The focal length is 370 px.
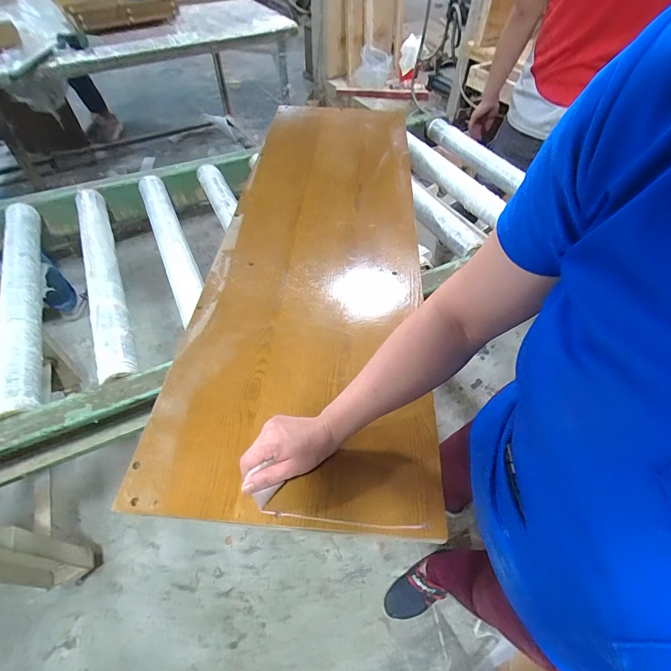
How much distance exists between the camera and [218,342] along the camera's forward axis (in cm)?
58.5

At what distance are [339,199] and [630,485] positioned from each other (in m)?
0.766

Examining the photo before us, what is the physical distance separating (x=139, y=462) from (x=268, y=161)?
29.33 inches

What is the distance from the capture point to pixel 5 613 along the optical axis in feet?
3.198

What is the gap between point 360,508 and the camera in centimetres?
44.2

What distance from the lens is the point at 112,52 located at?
1.180 metres

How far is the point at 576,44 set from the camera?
908 mm

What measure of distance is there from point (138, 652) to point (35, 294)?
0.915 metres

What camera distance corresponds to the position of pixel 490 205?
2.939ft

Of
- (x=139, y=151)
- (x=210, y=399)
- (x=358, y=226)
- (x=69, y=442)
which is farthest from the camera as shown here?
(x=139, y=151)

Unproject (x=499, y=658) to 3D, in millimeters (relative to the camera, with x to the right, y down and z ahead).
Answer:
(417, 821, 934)

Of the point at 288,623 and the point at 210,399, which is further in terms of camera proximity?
the point at 288,623

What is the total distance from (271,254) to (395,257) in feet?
0.795

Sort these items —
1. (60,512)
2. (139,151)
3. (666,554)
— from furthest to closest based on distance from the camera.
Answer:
1. (139,151)
2. (60,512)
3. (666,554)

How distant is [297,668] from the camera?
922 mm

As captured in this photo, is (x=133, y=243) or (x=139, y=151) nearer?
(x=133, y=243)

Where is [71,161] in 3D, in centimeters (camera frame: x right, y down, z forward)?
(-146.9, -96.7, 204.3)

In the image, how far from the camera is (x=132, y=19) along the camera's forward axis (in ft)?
3.949

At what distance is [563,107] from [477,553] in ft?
3.852

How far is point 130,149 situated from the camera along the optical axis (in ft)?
7.337

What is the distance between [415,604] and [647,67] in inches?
46.03

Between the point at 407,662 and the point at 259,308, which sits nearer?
the point at 259,308

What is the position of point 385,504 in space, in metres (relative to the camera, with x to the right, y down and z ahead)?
(0.061, 0.205, 0.446)
